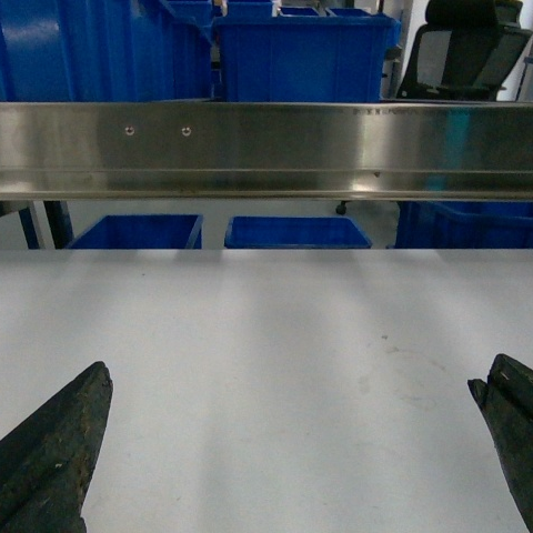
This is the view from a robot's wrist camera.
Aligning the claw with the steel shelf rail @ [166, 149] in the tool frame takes 10.3 cm left and 4.9 cm down.
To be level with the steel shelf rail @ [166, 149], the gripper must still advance 38.3 cm.
